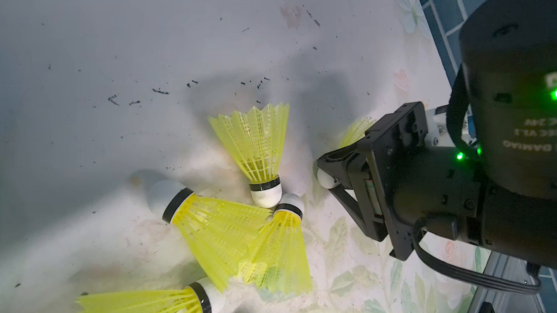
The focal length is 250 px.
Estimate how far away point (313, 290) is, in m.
0.247
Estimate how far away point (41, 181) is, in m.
0.146
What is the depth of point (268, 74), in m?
0.242
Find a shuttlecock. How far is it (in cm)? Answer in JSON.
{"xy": [219, 226], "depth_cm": 17.5}
